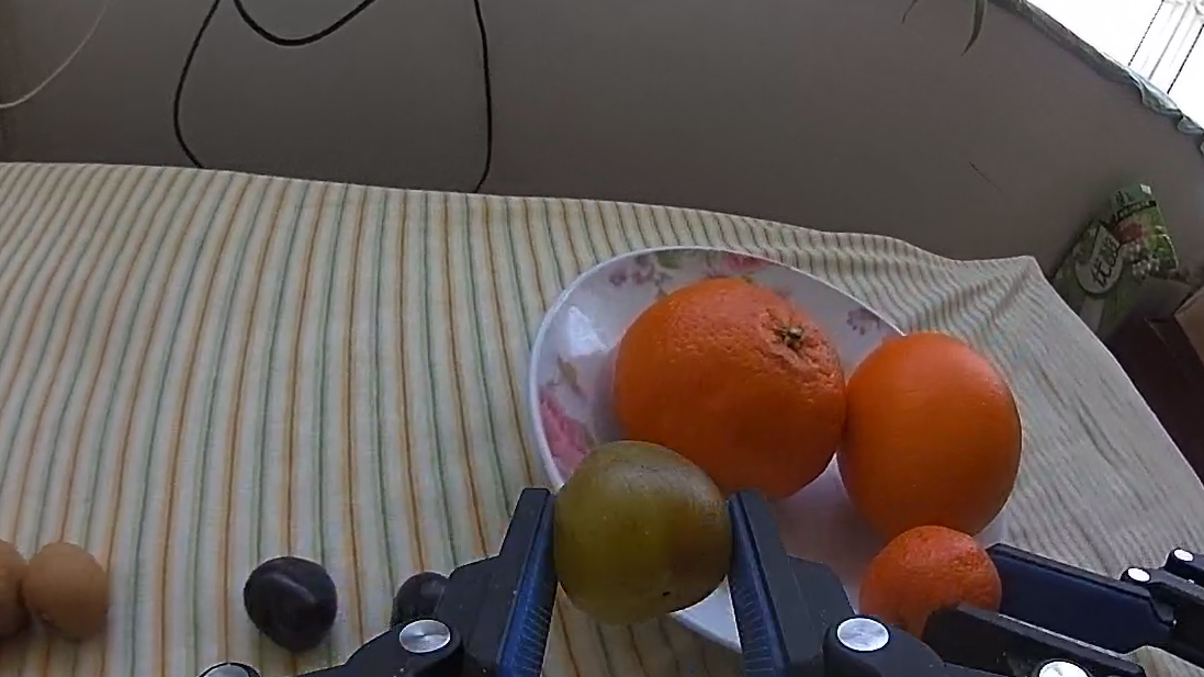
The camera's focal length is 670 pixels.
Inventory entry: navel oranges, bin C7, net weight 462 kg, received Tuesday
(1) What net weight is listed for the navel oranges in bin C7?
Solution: 462 kg
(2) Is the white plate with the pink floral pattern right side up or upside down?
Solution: right side up
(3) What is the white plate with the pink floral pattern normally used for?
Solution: serving or holding food
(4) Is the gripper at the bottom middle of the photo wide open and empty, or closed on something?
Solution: closed on a round fruit
(5) open gripper how much for the greenish fruit at (642, 533) (mm)? Use a full sentence.
Solution: The greenish fruit at (642, 533) is roughly 29 mm across.
